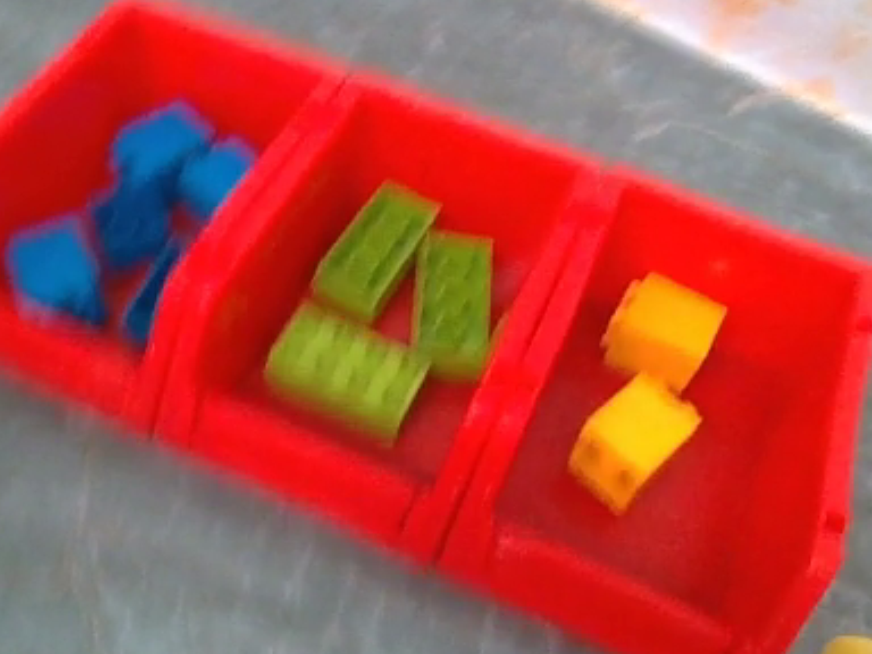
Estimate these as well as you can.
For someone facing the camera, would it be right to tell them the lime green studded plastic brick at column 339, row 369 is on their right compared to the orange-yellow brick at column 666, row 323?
yes
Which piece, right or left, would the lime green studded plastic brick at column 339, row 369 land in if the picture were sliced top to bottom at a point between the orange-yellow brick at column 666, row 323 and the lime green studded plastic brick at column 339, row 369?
left
